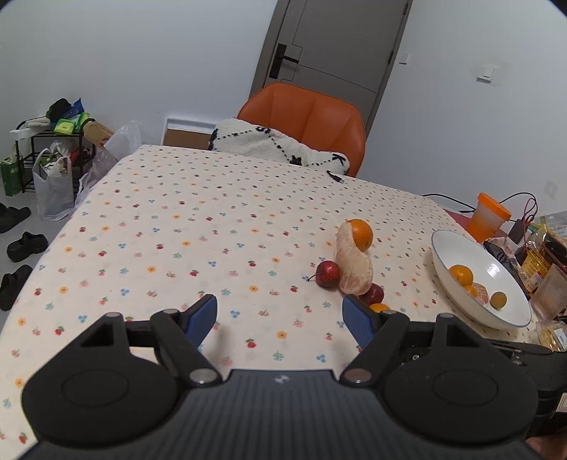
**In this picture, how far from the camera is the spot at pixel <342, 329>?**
~21.1 cm

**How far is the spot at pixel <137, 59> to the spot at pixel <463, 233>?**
~182.4 cm

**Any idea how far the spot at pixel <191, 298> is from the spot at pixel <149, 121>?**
~166.6 cm

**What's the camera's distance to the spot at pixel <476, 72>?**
~83.2 cm

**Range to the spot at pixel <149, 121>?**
~143.5 cm

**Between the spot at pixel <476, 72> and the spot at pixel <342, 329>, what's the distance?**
~140.9 cm

